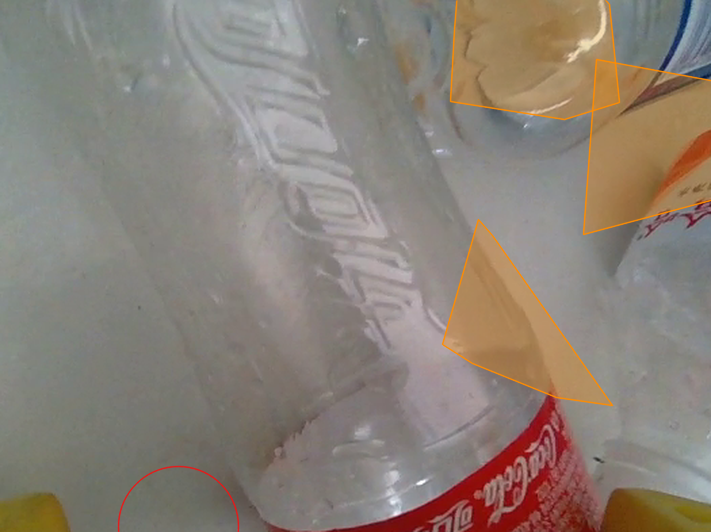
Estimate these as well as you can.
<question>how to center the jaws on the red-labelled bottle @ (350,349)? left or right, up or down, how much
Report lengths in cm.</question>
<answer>I'd say 0.3 cm right and 3.2 cm up.</answer>
